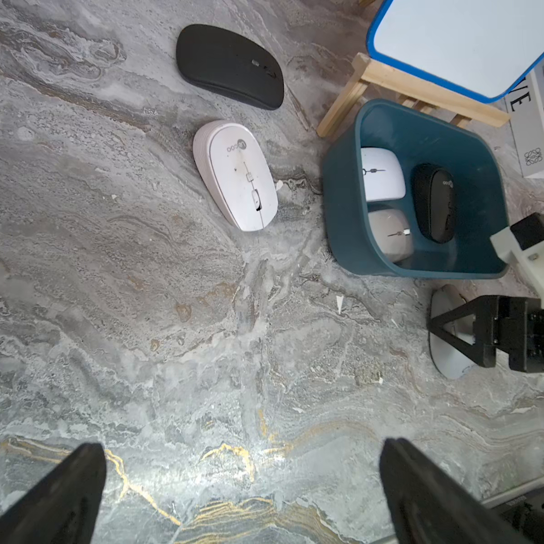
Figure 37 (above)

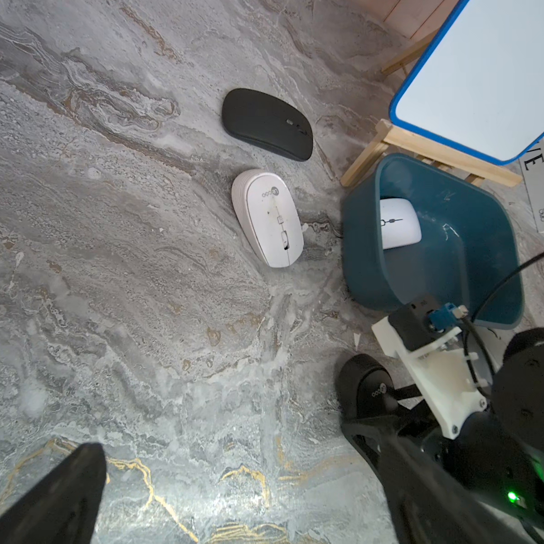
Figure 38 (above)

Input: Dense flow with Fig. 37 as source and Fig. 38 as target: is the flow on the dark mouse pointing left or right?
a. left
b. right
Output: a.
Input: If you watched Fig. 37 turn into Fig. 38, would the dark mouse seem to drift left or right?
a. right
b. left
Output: b.
